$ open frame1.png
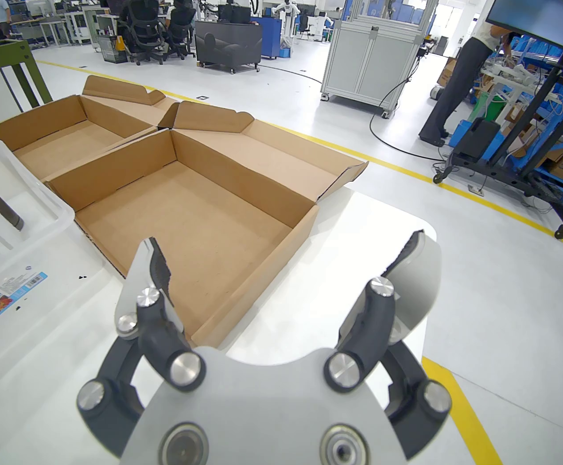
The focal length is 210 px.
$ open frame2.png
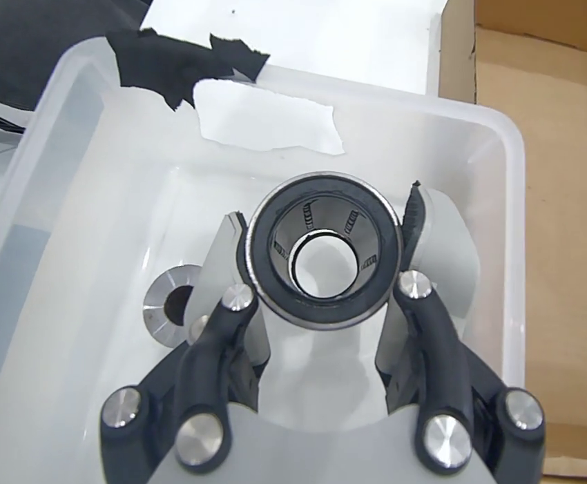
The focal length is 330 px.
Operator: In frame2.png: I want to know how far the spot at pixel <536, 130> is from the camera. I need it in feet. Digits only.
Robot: 0.8
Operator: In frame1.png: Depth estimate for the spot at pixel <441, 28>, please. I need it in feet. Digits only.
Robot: 14.1
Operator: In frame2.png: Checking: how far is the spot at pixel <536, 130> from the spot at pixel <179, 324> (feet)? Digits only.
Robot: 0.9
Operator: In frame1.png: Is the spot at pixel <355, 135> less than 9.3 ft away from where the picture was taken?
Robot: Yes.
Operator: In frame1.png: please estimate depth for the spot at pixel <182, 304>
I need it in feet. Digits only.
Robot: 0.8
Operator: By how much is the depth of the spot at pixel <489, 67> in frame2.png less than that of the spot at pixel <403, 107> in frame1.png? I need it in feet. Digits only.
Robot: 9.1
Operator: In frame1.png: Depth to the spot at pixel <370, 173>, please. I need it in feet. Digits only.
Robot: 5.5
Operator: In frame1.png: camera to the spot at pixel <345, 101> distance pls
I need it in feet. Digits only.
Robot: 9.3
